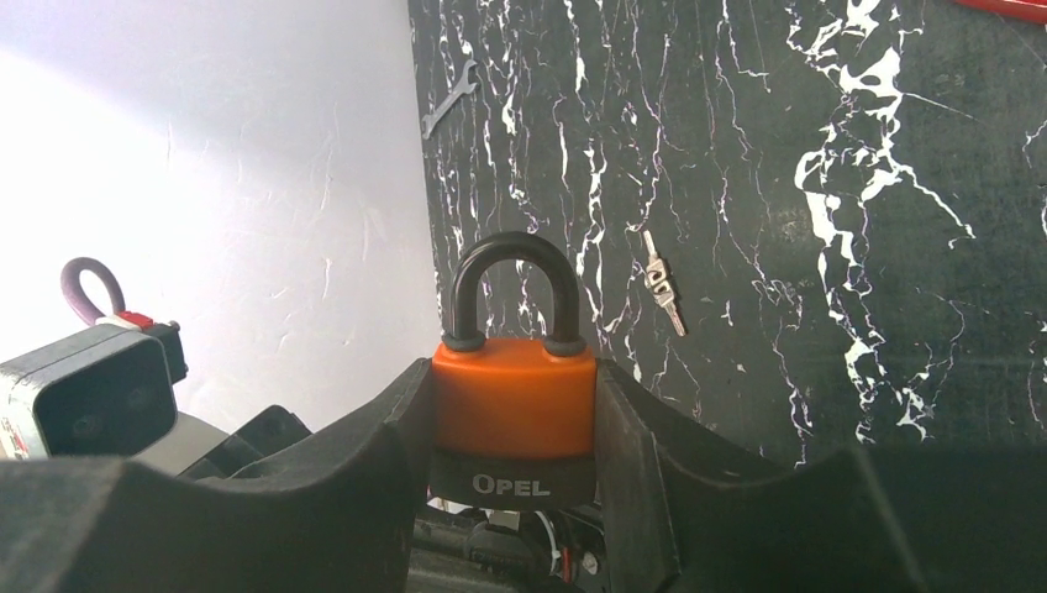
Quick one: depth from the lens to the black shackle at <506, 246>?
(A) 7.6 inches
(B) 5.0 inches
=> B
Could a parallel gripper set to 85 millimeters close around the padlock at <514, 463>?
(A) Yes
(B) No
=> A
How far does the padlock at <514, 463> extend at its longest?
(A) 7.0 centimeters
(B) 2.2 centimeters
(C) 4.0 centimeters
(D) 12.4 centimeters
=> A
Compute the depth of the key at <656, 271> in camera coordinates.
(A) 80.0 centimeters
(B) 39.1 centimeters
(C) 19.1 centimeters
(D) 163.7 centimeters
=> B
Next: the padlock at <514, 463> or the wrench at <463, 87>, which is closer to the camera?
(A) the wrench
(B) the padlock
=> B
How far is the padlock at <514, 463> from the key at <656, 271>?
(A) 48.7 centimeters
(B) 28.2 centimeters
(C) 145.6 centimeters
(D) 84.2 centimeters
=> B
